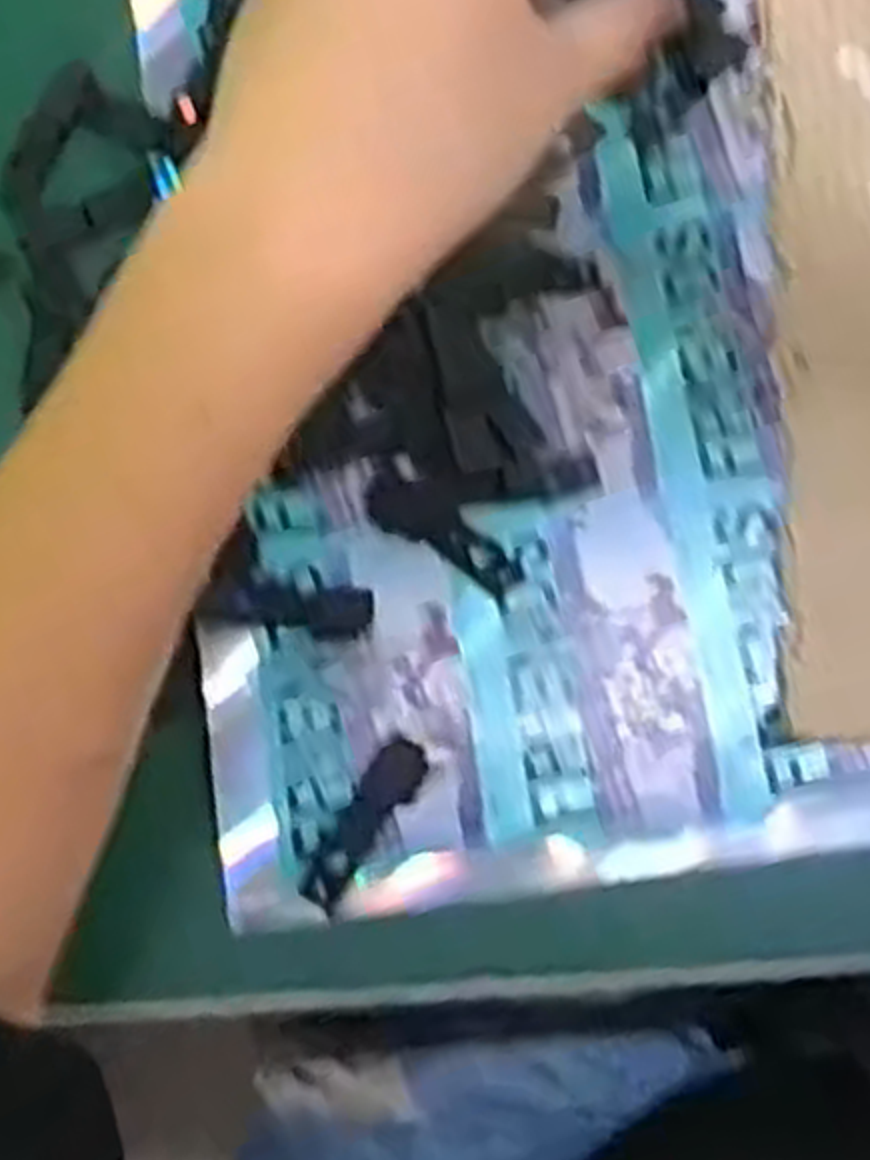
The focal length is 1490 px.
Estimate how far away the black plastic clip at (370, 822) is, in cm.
41.5
